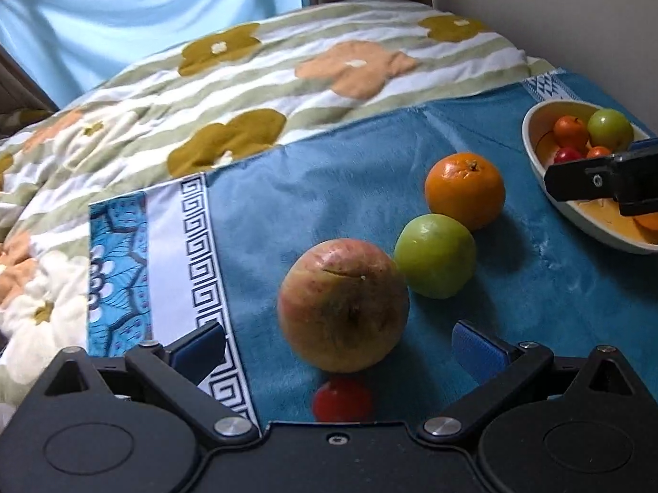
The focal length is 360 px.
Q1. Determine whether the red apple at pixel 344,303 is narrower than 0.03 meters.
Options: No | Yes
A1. No

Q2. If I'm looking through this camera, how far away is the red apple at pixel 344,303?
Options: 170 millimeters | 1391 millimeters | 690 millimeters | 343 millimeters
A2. 170 millimeters

